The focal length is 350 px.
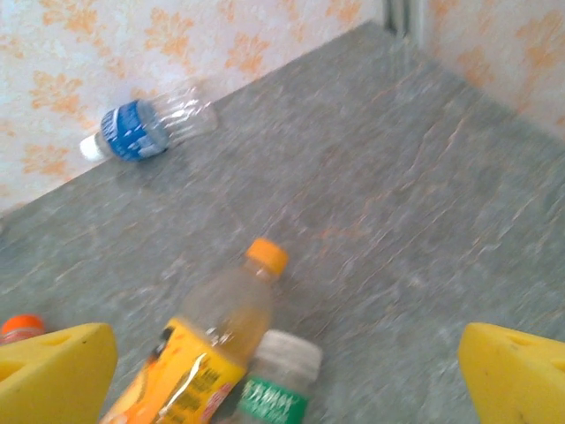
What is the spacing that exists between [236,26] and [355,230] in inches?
11.21

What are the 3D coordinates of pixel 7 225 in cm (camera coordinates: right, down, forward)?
(-35.6, 2.1, 43.7)

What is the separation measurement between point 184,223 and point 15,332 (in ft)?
0.535

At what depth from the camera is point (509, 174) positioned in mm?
279

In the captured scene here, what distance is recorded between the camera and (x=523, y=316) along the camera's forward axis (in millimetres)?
221

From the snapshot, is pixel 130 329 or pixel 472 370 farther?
pixel 130 329

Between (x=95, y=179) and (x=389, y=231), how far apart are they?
36.6 cm

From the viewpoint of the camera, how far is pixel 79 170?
45.1 centimetres

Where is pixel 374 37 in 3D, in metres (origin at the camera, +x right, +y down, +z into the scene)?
(0.113, -0.218, 0.436)

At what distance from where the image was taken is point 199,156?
1.320 feet

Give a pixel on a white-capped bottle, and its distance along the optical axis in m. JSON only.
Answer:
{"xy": [278, 380], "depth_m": 0.198}

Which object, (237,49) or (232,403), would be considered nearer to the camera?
(232,403)

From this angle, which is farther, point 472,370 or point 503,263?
point 503,263

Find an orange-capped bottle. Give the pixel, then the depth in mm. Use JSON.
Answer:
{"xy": [217, 340], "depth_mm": 216}

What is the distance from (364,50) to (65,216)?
1.369 feet

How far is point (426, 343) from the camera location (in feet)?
0.751

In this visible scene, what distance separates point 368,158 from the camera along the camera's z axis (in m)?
0.330

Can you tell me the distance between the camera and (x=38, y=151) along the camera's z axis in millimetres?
417

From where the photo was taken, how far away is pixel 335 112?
378 millimetres
